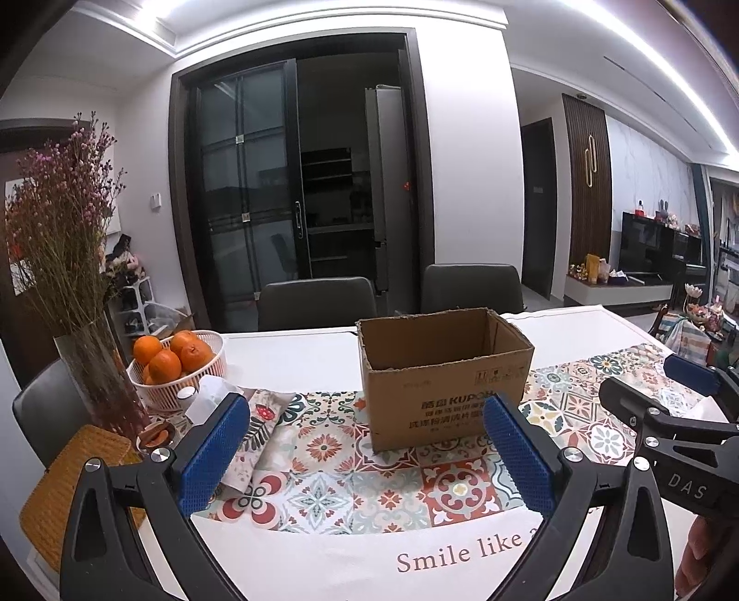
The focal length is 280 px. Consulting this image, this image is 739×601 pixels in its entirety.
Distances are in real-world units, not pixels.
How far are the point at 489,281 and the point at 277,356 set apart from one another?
2.422 ft

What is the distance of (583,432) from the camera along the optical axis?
1.096ft

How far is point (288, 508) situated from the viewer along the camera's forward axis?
0.290m

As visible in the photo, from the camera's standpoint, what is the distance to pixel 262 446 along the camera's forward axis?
1.186 ft

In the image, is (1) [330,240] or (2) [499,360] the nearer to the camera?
(2) [499,360]

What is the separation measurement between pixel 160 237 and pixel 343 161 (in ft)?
7.728

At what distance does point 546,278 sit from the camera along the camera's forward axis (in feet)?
9.136

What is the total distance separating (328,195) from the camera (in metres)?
3.233

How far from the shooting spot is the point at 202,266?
1617mm

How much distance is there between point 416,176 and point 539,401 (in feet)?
4.468

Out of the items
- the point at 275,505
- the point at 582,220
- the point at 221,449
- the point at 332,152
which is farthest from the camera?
the point at 332,152

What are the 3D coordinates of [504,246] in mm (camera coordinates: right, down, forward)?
(826, -407, 1520)

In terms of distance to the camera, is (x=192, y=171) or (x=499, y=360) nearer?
(x=499, y=360)

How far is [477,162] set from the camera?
1.331 m

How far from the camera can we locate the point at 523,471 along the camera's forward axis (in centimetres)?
7.3

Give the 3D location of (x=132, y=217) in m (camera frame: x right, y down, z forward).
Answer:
(-1.576, -0.652, 1.346)

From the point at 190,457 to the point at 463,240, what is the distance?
1626mm

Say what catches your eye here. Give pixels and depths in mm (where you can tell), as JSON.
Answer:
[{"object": "open brown cardboard box", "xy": [443, 378], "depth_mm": 328}, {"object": "patterned table runner", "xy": [323, 476], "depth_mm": 341}, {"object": "woven mat", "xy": [69, 490]}]
